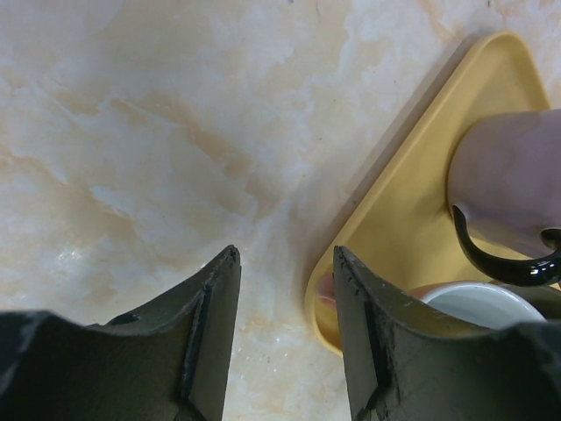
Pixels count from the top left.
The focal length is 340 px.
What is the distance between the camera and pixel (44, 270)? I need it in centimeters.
It's 13.0 centimeters away.
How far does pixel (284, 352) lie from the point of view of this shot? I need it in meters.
0.190 meters, roughly.
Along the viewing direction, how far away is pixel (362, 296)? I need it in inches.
Close to 3.6 inches.
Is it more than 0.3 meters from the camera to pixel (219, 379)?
no
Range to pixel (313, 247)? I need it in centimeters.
The camera is 18.5 centimeters from pixel (313, 247).
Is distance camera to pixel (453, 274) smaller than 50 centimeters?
yes
